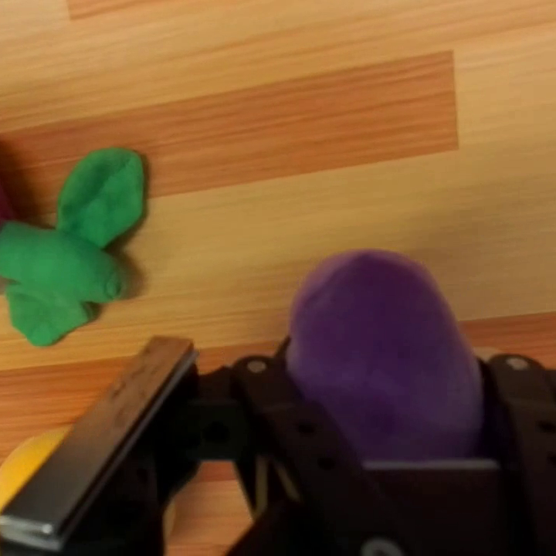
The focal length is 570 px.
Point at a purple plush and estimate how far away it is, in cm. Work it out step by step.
Position in the image: (381, 361)
Endpoints: (288, 362), (470, 350)
Size in the image = sqrt((470 - 288)^2 + (362 - 350)^2) = 182 px
Actual size: about 4.1 cm
Distance from the camera = focal length * actual size / size in the image = 570 * 4.1 / 182 = 12.8 cm
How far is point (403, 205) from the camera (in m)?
0.194
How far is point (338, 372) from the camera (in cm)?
12.2
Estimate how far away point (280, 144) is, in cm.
19.2
